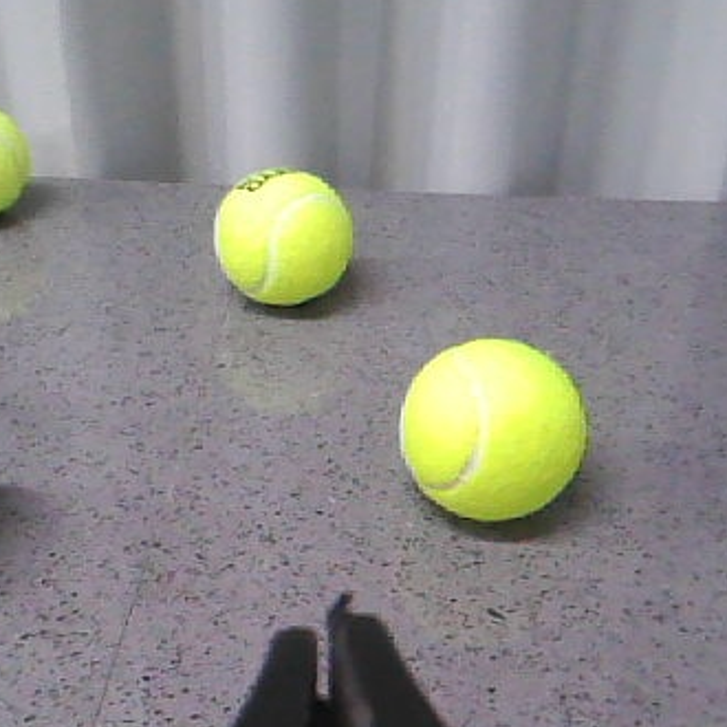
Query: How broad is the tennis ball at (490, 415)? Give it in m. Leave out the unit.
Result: 0.066
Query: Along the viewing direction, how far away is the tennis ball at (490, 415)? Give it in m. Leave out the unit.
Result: 0.370
